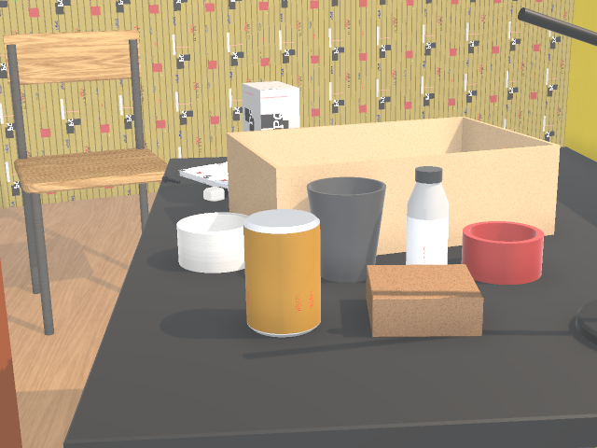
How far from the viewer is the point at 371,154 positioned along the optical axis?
1312mm

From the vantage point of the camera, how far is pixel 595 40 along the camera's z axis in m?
0.720

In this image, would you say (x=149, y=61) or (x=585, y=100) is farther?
(x=149, y=61)

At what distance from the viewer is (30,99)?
392.9cm

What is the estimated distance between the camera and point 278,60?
14.169 feet

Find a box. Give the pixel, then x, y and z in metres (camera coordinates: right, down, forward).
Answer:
(423, 301), at (0.119, 0.073, 0.815)

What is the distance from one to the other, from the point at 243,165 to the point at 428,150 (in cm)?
33.3

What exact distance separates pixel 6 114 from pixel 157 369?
11.214 feet

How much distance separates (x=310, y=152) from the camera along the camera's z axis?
1282 millimetres

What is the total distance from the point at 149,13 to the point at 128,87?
0.357m

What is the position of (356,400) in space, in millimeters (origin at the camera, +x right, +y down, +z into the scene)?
(48, 144, 703)

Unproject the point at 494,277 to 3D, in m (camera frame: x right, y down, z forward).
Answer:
(0.219, 0.060, 0.961)

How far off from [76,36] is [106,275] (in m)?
0.840

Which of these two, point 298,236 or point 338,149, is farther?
point 338,149

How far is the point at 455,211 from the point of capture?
108.8 centimetres

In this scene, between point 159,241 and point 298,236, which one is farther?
point 159,241

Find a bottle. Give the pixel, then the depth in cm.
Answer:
[427, 219], 93.9 cm

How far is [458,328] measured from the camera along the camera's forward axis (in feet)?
2.697

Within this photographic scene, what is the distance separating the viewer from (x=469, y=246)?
0.976 meters
